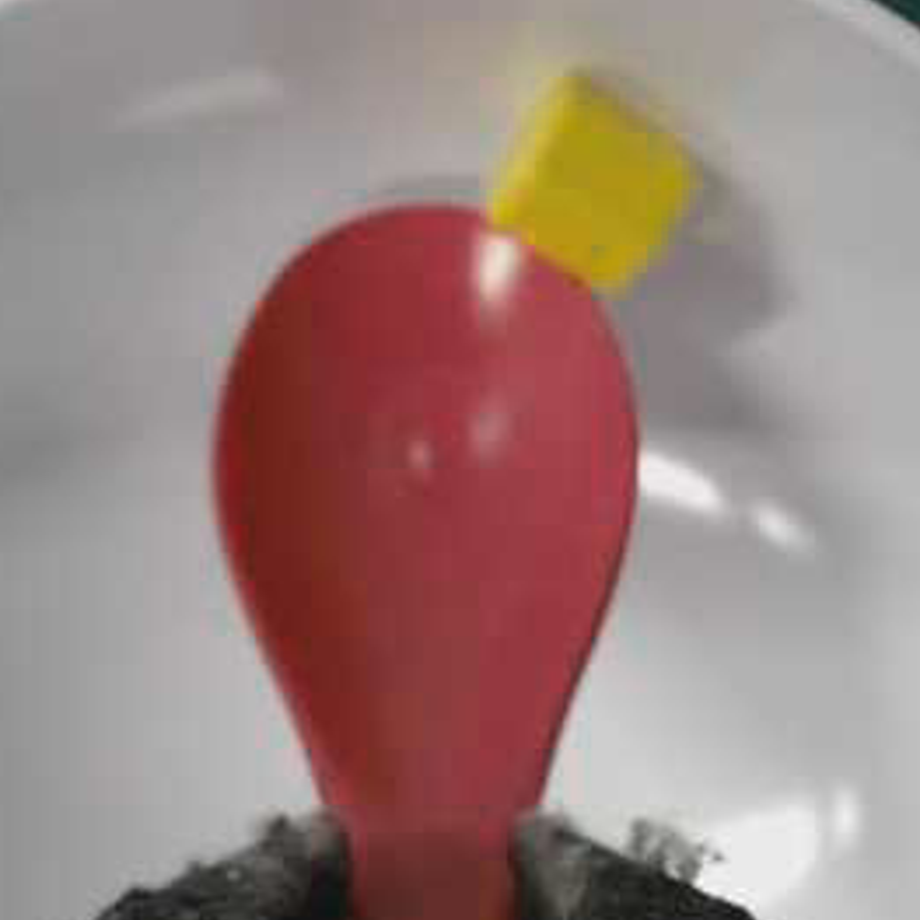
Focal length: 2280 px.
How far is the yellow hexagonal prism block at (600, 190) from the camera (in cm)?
20.0
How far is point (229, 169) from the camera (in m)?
0.22
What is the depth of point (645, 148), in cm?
20.2
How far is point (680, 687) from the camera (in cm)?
24.2
